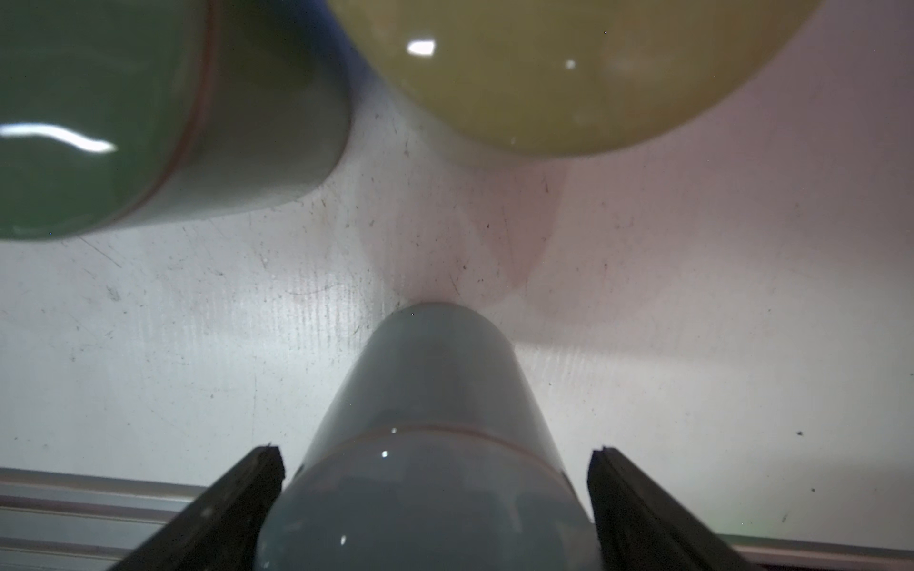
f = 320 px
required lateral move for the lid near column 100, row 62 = left
